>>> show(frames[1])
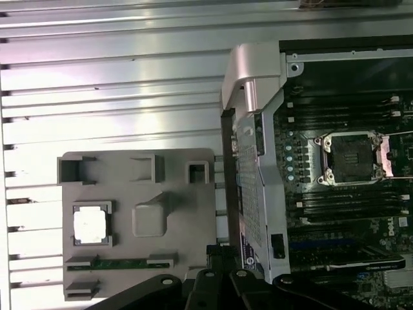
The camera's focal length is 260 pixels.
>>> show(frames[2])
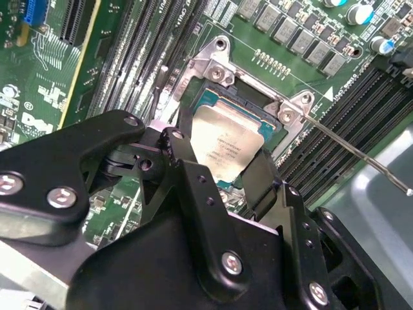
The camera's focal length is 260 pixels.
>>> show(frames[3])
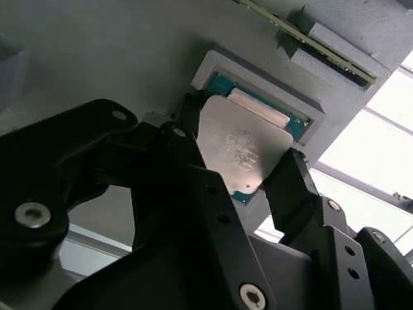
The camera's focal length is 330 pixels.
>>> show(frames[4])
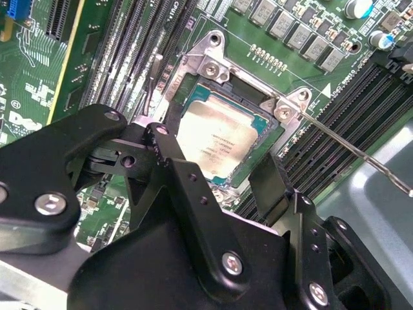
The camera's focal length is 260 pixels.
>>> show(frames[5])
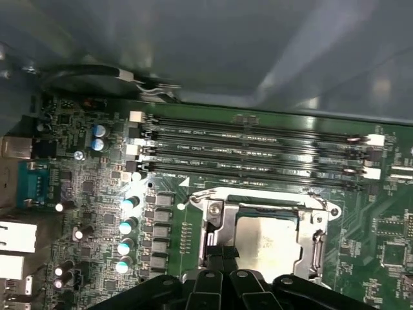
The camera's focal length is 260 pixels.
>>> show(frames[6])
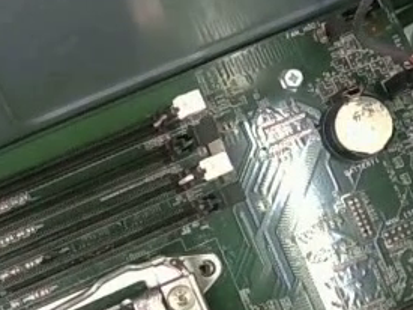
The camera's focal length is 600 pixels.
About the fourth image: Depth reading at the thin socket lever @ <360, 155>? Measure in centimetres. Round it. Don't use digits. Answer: Fifteen centimetres
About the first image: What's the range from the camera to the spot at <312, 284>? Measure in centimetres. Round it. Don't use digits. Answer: Ten centimetres
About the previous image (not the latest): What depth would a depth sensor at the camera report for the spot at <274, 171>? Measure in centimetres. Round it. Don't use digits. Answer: Seventeen centimetres
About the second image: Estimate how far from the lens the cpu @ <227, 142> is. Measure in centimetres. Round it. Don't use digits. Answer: Fifteen centimetres
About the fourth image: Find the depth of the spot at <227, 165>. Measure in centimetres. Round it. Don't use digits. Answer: Sixteen centimetres
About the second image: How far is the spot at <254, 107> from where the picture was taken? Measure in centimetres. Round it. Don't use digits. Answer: Fourteen centimetres
